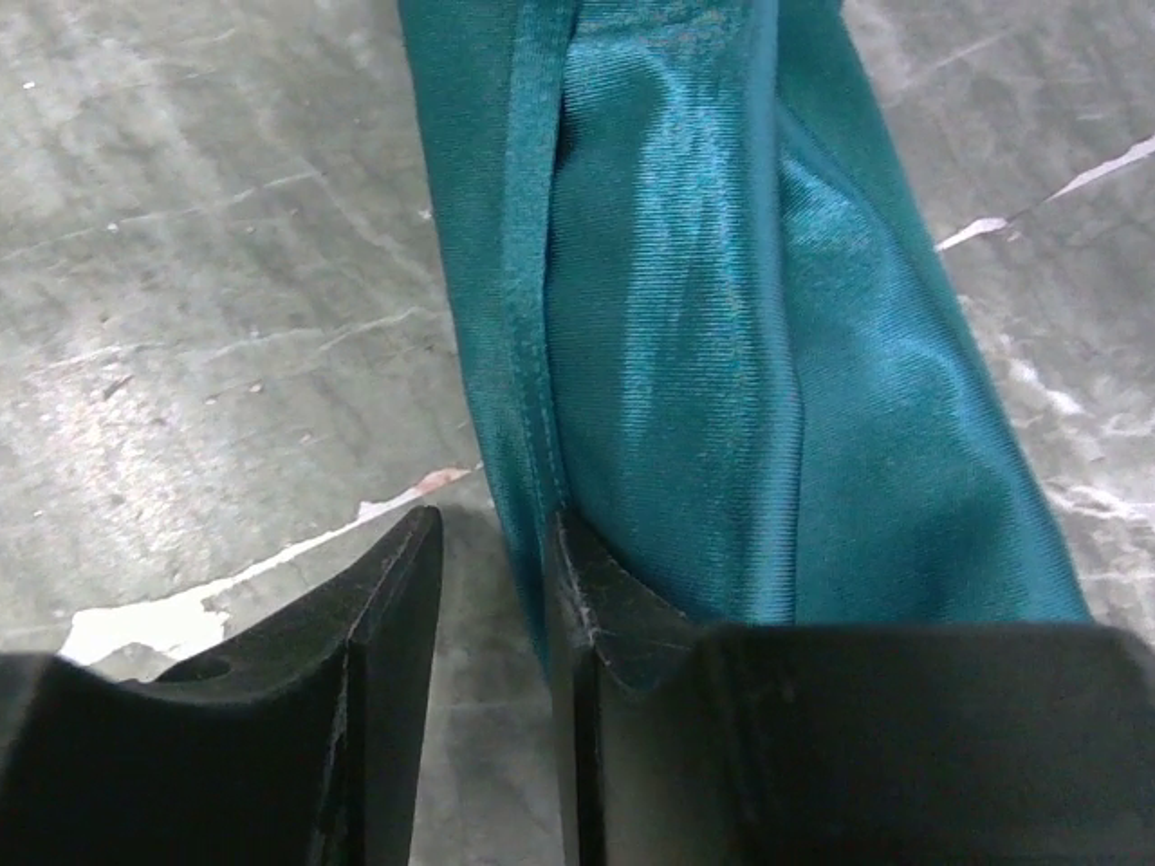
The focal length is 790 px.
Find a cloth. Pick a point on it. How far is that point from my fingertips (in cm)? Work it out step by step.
Where the fingertips would meet: pixel (492, 528), depth: about 14.9 cm
Cloth: pixel (729, 388), depth: about 11.7 cm
Forward = object depth - fingertip depth = 11.7 - 14.9 = -3.2 cm
Right of the fingertips: about 3.7 cm
Down from the fingertips: about -2.5 cm
Distance = sqrt(forward^2 + right^2 + down^2) = sqrt((-3.2)^2 + 3.7^2 + (-2.5)^2) = 5.5 cm
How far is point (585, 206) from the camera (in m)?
0.126
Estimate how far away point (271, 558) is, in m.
0.152
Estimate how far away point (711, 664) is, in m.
0.036
